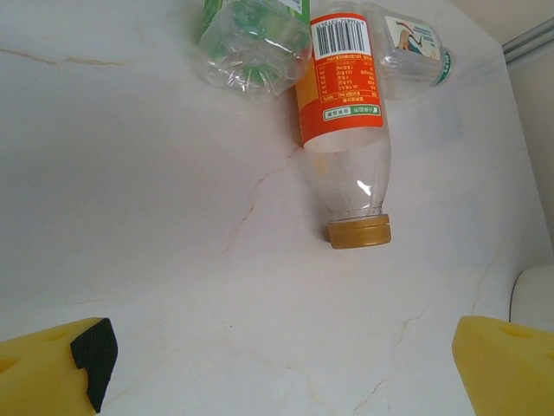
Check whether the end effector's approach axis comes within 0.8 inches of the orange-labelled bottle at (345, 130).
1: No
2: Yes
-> 1
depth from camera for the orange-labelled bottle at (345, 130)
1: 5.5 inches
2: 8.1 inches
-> 2
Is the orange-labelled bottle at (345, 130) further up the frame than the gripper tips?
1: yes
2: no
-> 1
